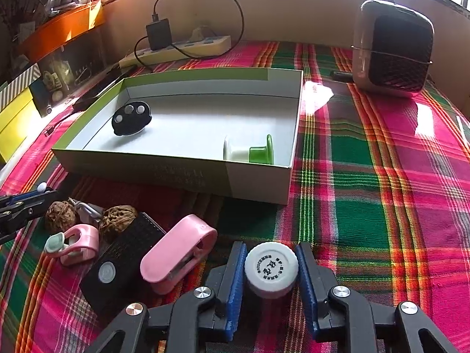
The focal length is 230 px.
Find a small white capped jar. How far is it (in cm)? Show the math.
Location: (271, 269)
Opposite edges: (271, 241), (271, 299)
Apparent span = 299 - 241 = 58 px
Real span ~ 2.9 cm
Distance from the camera = focal length * real span / apparent span = 230 * 2.9 / 58 = 11.5 cm
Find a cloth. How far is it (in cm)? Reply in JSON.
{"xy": [436, 203], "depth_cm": 14.9}
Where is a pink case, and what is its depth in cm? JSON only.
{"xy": [178, 253], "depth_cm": 10.5}
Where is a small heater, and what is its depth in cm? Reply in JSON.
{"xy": [393, 48], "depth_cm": 20.4}
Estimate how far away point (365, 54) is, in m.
0.223
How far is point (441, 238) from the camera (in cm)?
12.9
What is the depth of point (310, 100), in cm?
24.1
